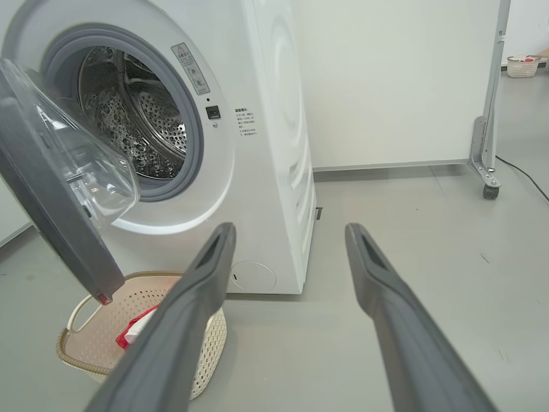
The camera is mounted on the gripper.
<question>Nearer to camera: the spot at [342, 84], or the washing machine @ [268, 172]?</question>
<answer>Closer: the washing machine @ [268, 172]</answer>
<question>Depth estimate for the spot at [282, 262], please.</question>
<answer>I'd say 59.0 centimeters.</answer>
<question>Distance between the spot at [208, 81] and the washing machine @ [268, 172] please</question>
<answer>Best guess: 16.7 centimeters.</answer>
